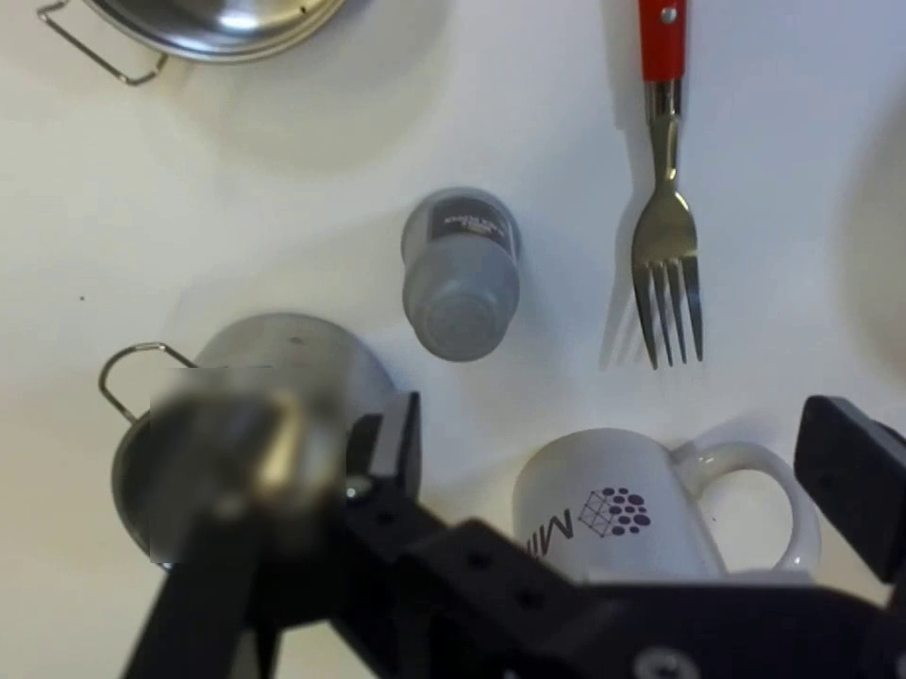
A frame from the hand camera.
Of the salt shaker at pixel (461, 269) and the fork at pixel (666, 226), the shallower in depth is the salt shaker.
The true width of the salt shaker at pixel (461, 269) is 1.4 inches.
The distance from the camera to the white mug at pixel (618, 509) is 9.1 inches.
